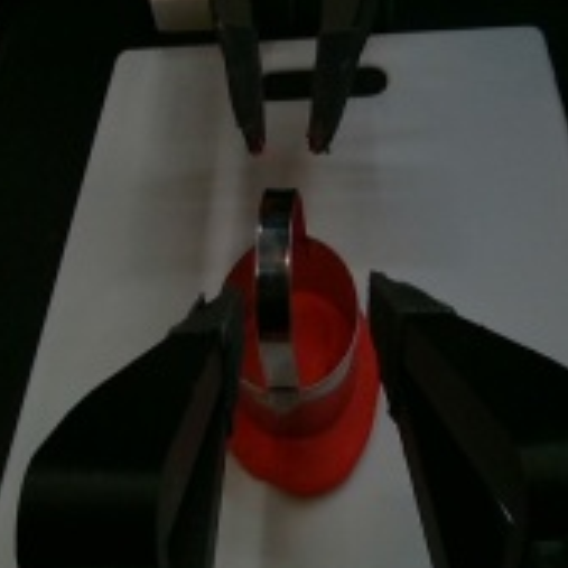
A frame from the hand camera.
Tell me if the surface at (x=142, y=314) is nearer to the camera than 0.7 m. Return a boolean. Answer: True
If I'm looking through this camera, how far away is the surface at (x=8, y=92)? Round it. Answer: Its depth is about 0.35 m.
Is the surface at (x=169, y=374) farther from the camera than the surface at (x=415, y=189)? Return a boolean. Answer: False
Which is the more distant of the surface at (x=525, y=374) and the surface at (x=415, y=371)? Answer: I'd go with the surface at (x=415, y=371).
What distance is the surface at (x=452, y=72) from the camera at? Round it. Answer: The camera is 0.31 m from the surface at (x=452, y=72).
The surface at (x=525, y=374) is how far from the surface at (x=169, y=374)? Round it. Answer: approx 0.06 m
